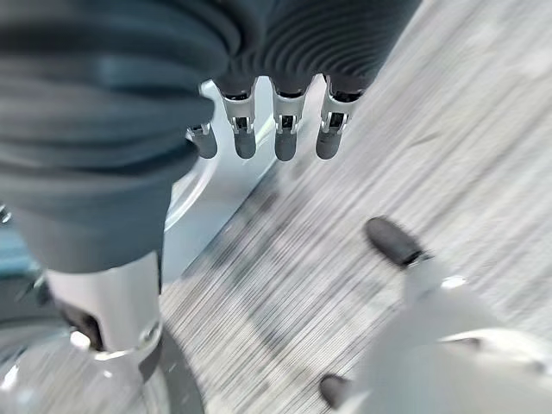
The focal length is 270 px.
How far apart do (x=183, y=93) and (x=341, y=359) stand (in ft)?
2.114

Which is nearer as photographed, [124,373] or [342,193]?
[124,373]

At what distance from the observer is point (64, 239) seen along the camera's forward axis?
4.7 centimetres

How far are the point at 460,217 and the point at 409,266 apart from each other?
5.07 inches

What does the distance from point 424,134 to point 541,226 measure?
0.252 m

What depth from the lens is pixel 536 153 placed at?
1.543 ft

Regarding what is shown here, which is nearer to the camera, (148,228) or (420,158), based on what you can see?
(148,228)

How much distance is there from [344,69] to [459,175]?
22.01 inches

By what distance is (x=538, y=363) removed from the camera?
0.199 m

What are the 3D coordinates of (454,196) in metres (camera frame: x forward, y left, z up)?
(0.514, -0.362, 0.045)

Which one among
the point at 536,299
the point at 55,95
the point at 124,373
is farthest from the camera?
the point at 536,299

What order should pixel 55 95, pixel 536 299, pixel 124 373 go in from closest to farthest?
1. pixel 55 95
2. pixel 124 373
3. pixel 536 299

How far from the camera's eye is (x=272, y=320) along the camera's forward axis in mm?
646

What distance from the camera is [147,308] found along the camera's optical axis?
0.065 meters

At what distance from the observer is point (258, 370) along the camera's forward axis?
0.658 m

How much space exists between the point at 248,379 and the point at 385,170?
0.578 meters

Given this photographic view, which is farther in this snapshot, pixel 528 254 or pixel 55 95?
pixel 528 254

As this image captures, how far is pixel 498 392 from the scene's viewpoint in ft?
0.615

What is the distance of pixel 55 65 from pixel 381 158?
600mm

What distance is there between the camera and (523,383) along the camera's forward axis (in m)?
0.188

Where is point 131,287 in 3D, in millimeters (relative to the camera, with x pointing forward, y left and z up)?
(59, 28, -15)

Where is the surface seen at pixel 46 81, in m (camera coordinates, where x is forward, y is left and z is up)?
(0.037, 0.029, 0.019)

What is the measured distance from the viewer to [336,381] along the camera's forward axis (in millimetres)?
565
